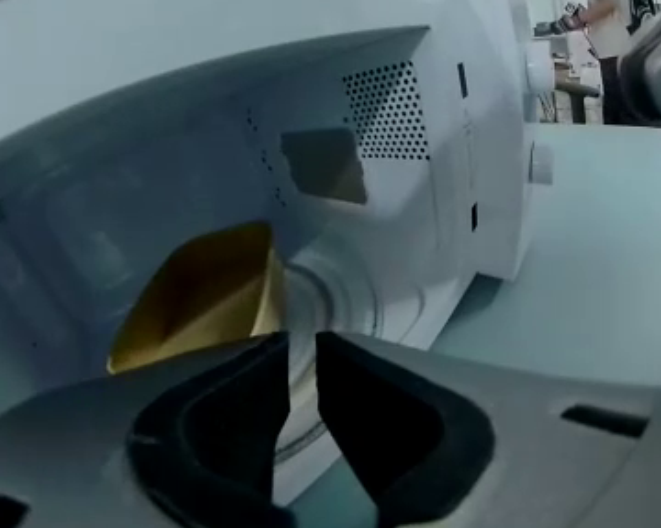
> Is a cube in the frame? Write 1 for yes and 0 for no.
0
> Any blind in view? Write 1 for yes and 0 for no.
0
> Locate any container and estimate the distance from the camera (centimeters). It may not be in the frame, in which case answer 'missing'.
x=199, y=301, 26 centimetres
> Between the spot at x=447, y=362 and the spot at x=193, y=213, how much farther out is the latter (centimeters)? A rough figure will do.
~21 centimetres
